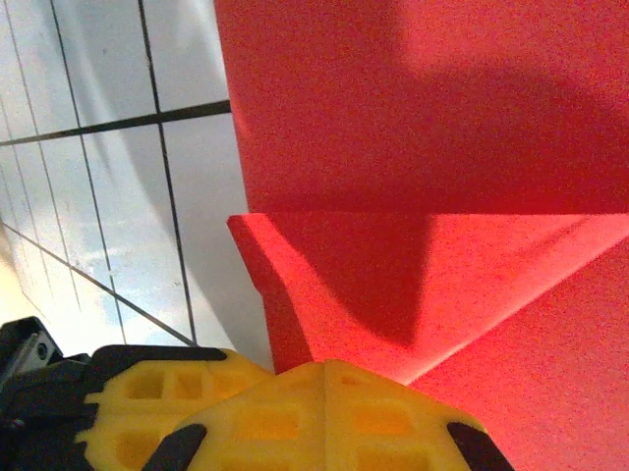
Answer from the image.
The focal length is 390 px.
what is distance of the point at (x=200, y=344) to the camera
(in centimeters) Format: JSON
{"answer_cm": 17.3}
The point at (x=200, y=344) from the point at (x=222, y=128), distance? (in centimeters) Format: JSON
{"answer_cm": 9.9}
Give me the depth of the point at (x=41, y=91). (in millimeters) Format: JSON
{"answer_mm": 251}
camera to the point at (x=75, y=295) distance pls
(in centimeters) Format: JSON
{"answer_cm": 32.4}
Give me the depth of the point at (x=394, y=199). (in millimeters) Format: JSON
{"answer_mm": 85}
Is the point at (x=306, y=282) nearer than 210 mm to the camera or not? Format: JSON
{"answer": true}
